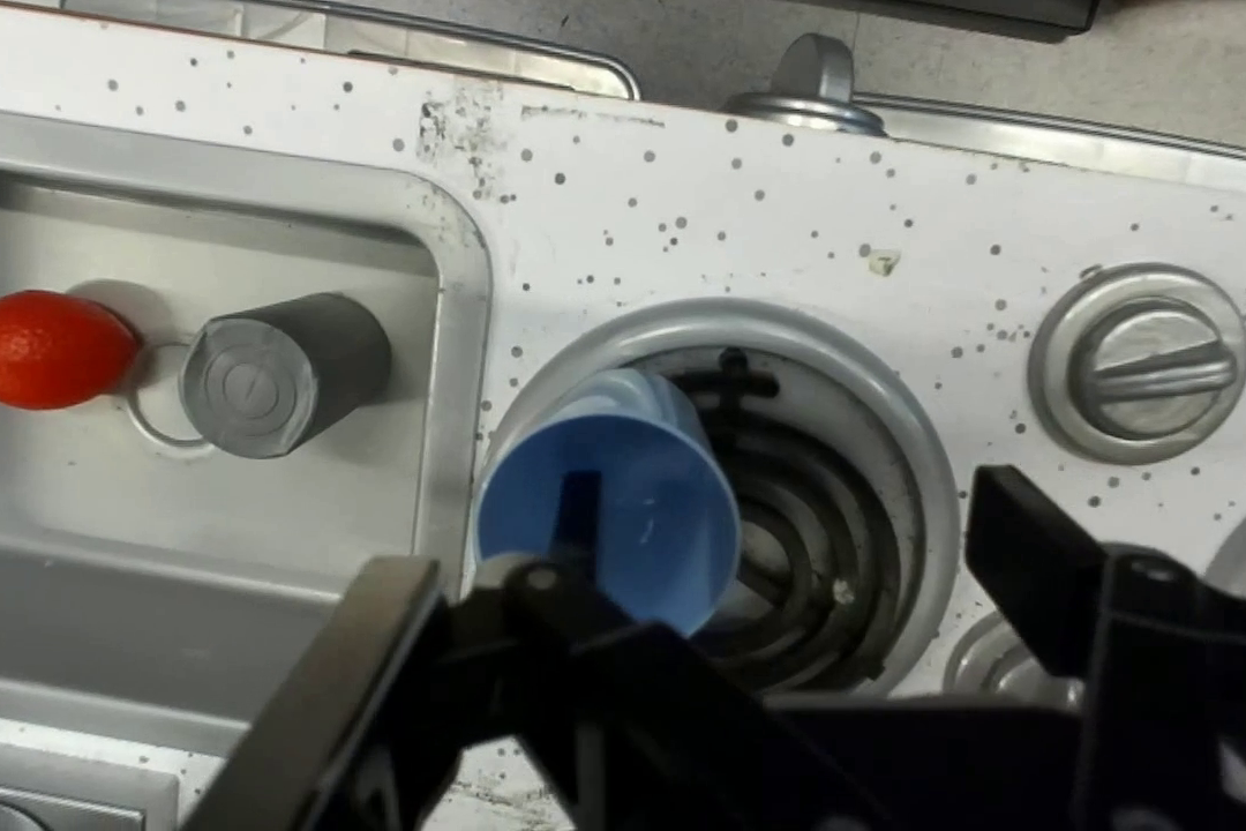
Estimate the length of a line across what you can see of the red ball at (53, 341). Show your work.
Physical size: about 3.9 cm
Edges: (42, 410), (61, 294)
Apparent size = sqrt((61 - 42)^2 + (410 - 294)^2) = 118 px
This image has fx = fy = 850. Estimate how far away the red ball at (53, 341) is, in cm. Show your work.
Distance from the camera = focal length * physical size / apparent size = 850 * 3.9 / 118 = 28.1 cm
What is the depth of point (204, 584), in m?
0.322
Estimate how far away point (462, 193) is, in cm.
22.1
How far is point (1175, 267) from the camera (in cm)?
21.1
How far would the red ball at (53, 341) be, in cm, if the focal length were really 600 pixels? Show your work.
Distance from the camera = focal length * physical size / apparent size = 600 * 3.9 / 118 = 19.8 cm
